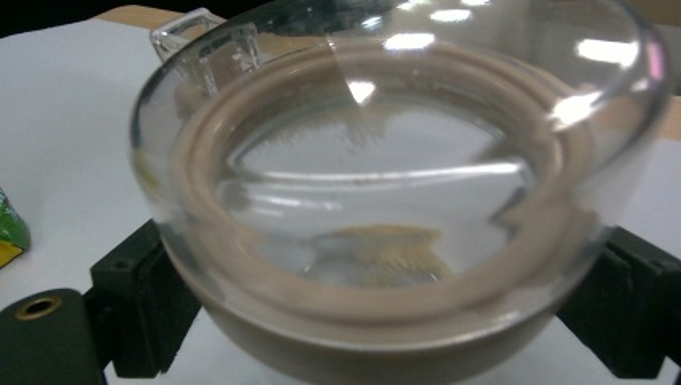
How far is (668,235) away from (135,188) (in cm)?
26.1

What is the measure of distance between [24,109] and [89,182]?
0.130 m

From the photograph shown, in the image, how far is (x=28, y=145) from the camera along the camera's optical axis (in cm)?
23.6

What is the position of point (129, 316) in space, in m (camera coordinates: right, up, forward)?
(-0.039, -0.023, 0.065)

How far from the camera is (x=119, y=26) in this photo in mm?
384

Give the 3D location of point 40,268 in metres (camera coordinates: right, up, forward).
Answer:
(-0.142, -0.036, 0.165)

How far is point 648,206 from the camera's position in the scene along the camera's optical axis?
158mm

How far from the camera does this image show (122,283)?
0.207 ft

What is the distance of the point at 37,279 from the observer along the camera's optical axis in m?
0.161

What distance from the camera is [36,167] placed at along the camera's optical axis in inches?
8.62

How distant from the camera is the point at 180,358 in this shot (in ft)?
0.430

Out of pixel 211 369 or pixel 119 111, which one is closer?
pixel 211 369

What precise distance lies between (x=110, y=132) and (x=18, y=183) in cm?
5.9

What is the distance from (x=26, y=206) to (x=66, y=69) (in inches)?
7.25

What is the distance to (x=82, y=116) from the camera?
25.6cm

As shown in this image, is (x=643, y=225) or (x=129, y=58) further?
(x=129, y=58)

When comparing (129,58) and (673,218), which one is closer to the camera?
(673,218)

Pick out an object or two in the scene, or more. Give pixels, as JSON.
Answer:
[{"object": "bowl", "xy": [402, 199]}]
